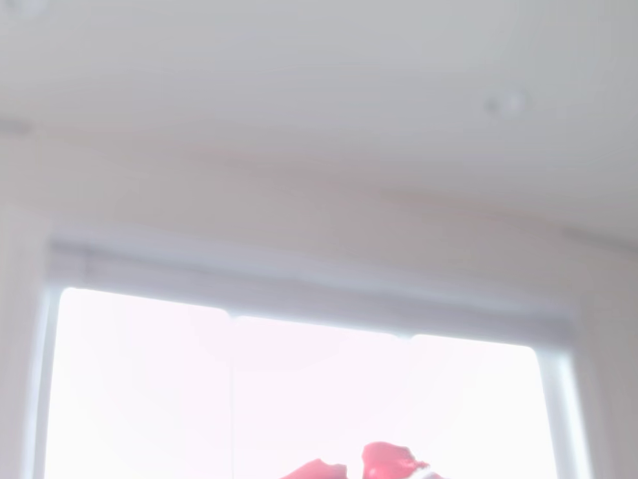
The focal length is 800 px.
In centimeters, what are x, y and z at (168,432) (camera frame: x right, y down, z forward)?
(-36.8, 47.2, 189.5)

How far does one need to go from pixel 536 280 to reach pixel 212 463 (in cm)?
119.7

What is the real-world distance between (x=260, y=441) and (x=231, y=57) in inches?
38.68

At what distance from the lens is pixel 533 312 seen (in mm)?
2344

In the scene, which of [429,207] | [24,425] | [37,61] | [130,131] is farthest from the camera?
[429,207]

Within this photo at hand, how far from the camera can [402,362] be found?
7.270 feet

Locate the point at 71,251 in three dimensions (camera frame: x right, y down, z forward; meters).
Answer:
(-0.641, 0.024, 1.995)

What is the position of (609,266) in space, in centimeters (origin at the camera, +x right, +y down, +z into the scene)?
(102.1, 7.9, 262.7)

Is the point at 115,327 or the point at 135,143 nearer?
the point at 115,327

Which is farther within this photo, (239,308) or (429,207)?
(429,207)

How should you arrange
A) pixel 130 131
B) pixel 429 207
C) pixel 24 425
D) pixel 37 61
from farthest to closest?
pixel 429 207
pixel 130 131
pixel 37 61
pixel 24 425

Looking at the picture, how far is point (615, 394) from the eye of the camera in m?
2.341

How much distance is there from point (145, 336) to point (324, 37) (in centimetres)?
88.8

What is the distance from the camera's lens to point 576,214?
2.525 metres

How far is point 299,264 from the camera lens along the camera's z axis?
7.121ft

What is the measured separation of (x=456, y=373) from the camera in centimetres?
226.0

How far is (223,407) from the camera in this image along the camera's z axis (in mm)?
1978

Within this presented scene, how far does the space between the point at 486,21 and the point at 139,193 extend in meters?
1.044

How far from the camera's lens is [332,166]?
7.646 ft

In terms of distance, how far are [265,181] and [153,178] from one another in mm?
328

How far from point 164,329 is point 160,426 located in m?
0.264

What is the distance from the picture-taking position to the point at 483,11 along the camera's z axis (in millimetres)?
1865
